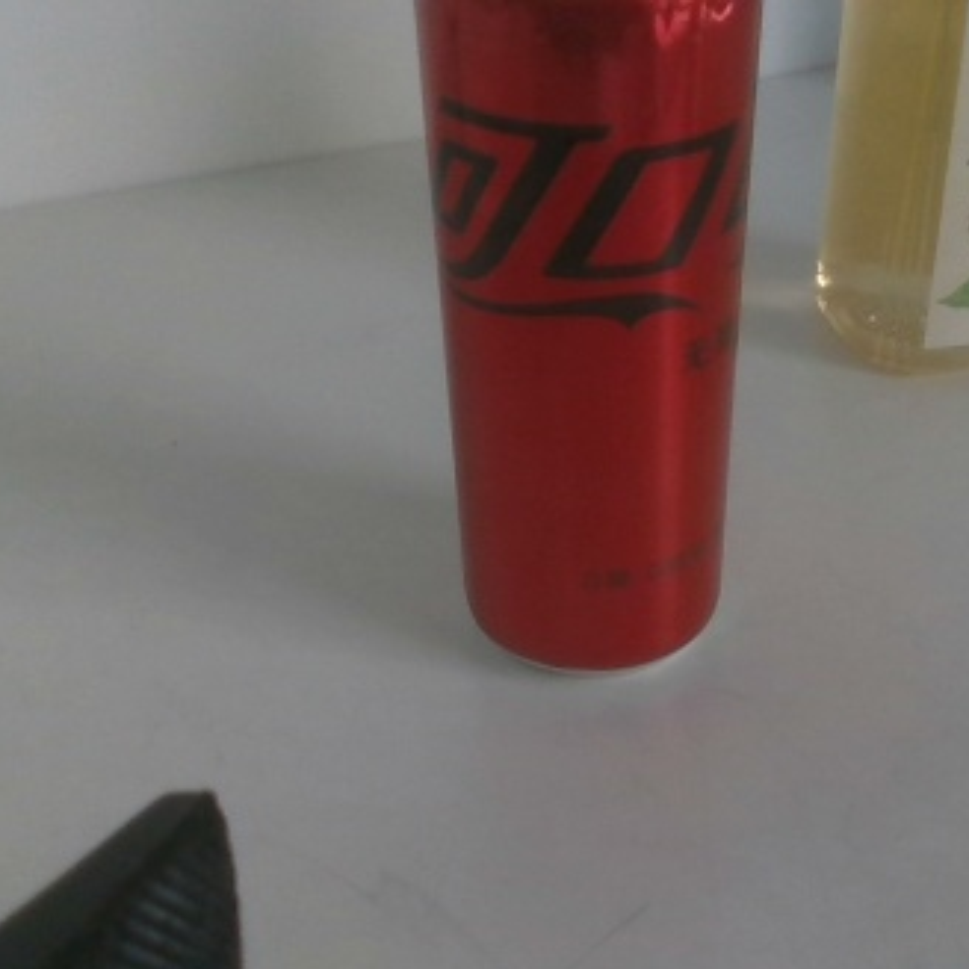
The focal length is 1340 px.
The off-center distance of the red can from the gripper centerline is 6 mm left.
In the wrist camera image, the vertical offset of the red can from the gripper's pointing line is 25 mm up.
